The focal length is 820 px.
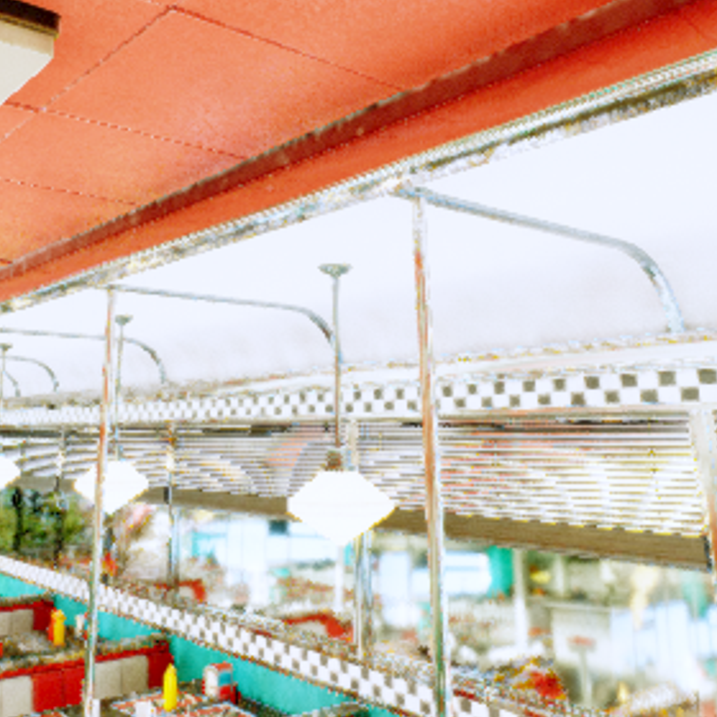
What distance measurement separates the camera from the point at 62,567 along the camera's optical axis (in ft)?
25.0

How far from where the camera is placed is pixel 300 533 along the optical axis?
5.26 metres

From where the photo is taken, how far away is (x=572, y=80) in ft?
5.13

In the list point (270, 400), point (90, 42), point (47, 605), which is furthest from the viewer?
point (47, 605)

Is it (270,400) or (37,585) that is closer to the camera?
(270,400)

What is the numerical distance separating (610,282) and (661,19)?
2.13 m

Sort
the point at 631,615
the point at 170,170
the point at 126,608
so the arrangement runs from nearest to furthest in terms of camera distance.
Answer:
the point at 170,170
the point at 631,615
the point at 126,608

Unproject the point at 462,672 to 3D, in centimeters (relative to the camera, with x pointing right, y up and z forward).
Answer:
(46, -140, 435)

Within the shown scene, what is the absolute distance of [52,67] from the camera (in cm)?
173

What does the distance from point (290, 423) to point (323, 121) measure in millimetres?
3314

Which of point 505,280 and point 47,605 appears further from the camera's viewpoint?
point 47,605

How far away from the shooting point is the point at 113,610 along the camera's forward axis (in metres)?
6.80

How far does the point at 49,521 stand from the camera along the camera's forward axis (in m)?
7.96

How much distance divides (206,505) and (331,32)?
185 inches

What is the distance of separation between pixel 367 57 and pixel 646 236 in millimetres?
1717

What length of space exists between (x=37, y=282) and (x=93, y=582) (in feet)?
4.32

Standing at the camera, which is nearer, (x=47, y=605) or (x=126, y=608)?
(x=126, y=608)

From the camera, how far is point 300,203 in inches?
86.5

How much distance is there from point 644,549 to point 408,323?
1.48 metres

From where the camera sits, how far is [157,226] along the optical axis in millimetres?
2757

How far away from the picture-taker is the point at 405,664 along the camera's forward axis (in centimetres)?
458

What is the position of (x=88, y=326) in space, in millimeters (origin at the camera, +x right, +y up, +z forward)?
(-1814, 242, 5410)

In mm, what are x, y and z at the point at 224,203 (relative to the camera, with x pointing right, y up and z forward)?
(-418, 485, 2454)
